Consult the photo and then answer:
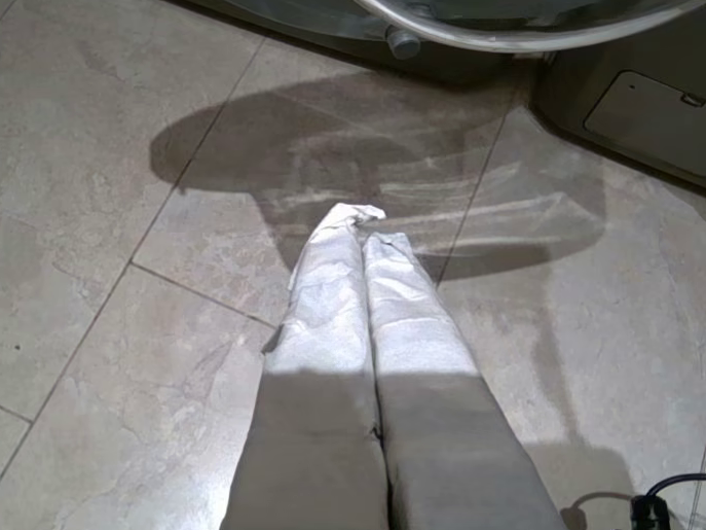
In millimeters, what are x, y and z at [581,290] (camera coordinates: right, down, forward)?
(270, 31, 830)

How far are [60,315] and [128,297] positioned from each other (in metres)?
0.082

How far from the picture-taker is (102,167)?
839 mm

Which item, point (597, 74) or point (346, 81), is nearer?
point (597, 74)

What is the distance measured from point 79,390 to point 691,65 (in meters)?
0.742

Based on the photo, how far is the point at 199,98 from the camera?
0.890m

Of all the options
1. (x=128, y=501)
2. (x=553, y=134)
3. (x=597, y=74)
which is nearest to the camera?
(x=128, y=501)

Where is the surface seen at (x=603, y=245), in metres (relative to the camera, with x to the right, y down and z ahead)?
(0.305, -0.024, 0.856)

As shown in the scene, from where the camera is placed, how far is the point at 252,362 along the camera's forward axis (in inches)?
30.05

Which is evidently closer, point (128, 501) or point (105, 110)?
point (128, 501)

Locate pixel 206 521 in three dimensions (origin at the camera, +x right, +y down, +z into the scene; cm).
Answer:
(-15.6, 27.0, 69.3)

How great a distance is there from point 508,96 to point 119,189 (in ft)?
1.727

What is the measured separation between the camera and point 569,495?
2.417 ft

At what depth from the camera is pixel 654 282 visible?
0.844 m

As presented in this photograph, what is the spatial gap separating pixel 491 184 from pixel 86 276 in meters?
0.514

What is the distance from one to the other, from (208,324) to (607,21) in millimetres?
533

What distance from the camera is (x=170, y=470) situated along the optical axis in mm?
709

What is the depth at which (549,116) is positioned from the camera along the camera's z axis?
897 millimetres

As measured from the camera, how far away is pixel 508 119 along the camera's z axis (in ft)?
3.008

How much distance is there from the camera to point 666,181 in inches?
35.42

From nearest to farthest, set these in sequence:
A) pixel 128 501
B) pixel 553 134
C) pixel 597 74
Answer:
pixel 128 501 → pixel 597 74 → pixel 553 134

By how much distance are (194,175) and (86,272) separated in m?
0.180

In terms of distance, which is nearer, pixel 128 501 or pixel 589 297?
pixel 128 501
